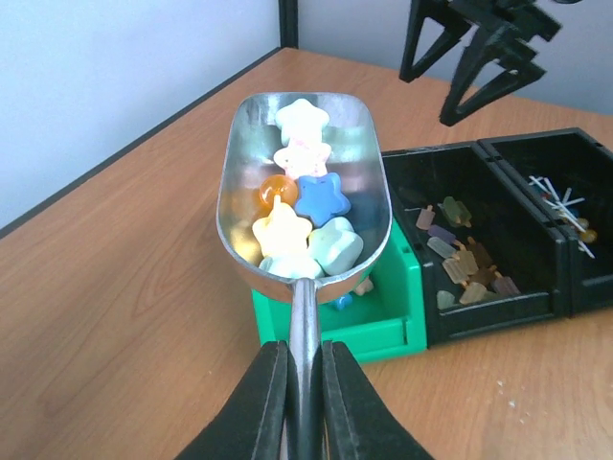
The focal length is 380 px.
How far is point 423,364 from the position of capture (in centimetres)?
29.8

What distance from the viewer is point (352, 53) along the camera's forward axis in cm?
76.1

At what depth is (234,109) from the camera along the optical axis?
58.9 centimetres

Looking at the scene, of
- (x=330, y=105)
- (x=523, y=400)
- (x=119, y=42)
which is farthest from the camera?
(x=119, y=42)

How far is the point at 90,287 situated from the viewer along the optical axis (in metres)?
0.354

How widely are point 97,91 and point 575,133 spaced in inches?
22.25

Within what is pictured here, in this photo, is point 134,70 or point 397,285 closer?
point 397,285

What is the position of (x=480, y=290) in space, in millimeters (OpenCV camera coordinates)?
(159, 53, 335)

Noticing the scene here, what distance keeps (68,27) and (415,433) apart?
538 millimetres

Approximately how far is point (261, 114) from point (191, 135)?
1.345ft

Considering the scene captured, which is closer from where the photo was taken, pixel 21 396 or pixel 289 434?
pixel 289 434

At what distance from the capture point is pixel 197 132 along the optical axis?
543mm

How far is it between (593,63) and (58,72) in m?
0.762

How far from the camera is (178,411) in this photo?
27.6 cm

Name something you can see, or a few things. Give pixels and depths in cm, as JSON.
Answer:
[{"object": "metal scoop", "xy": [239, 182], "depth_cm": 14.6}, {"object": "candies", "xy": [302, 211], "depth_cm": 14.4}]

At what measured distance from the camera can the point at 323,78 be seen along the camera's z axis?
0.660 m

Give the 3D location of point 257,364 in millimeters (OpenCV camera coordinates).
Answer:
(-10, 28, 79)

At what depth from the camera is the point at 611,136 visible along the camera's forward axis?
1.712 ft
